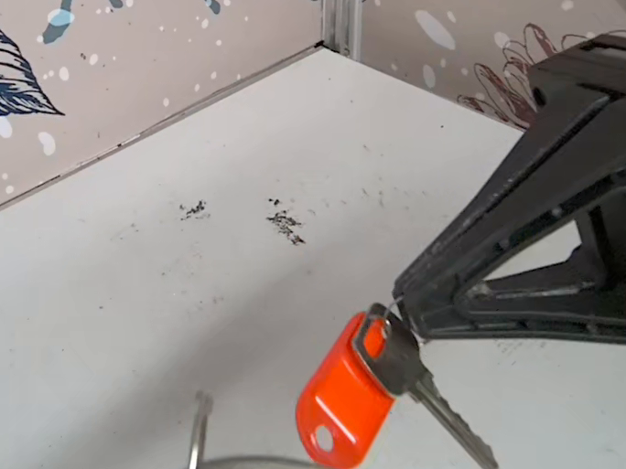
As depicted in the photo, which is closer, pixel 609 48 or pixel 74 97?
pixel 609 48

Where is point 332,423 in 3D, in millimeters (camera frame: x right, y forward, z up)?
(3, 177, -46)

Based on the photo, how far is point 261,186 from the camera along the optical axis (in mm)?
640

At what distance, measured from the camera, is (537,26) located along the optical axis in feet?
2.361

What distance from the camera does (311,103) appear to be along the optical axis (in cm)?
76.2

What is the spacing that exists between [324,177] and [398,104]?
16.4cm

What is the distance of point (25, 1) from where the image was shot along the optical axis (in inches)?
22.20

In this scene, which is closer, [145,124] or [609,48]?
[609,48]

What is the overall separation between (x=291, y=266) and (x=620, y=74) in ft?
1.265

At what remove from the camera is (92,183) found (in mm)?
635

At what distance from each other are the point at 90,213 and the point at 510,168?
1.624 feet

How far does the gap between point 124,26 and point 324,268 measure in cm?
34.8

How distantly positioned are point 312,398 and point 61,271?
43.1 cm

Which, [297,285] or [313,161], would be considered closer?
[297,285]

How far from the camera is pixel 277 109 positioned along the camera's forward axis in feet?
2.466

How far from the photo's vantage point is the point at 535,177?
0.615 feet

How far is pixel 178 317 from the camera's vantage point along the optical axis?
20.22 inches

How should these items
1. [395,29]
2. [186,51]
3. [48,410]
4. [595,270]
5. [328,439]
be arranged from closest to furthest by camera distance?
[328,439] < [595,270] < [48,410] < [186,51] < [395,29]

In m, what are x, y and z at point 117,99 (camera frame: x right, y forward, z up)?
(-0.235, 0.699, 0.152)

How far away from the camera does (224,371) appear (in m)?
0.478

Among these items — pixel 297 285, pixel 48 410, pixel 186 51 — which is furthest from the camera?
pixel 186 51

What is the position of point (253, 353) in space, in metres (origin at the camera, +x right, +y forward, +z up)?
(-0.051, 0.492, -0.084)

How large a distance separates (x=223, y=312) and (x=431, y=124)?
340mm
